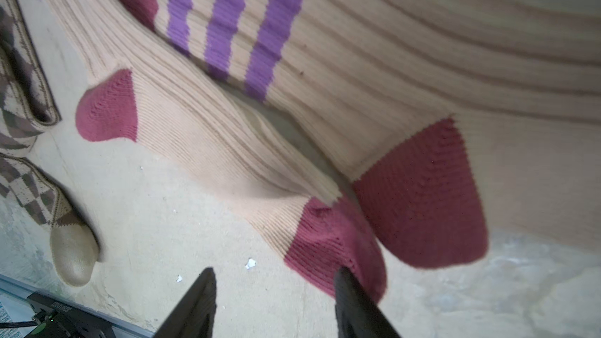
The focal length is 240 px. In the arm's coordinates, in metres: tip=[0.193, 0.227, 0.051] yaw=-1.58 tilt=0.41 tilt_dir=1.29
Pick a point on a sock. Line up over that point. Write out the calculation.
Sock: at (383, 51)
Where the gripper would land: (303, 227)
Gap right in the picture ≈ 0.027 m
Gap up in the picture ≈ 0.082 m
Picture right, in the arm's axes = (cos(yaw), sin(yaw)) = (cos(-1.58), sin(-1.58)) = (-0.009, -1.000)
Picture up, in the arm's axes = (-sin(yaw), cos(yaw)) = (1.000, -0.009)
Move = gap right × picture right + gap up × picture up = 0.027 × (-0.009, -1.000) + 0.082 × (1.000, -0.009) = (0.082, -0.028) m
Target = tip + move = (0.193, 0.227) + (0.082, -0.028) = (0.275, 0.199) m
Distance to move = √(0.082² + (-0.028)²) = 0.087 m
Lined up already (within 0.02 m)? 0.087 ≥ 0.02, so no
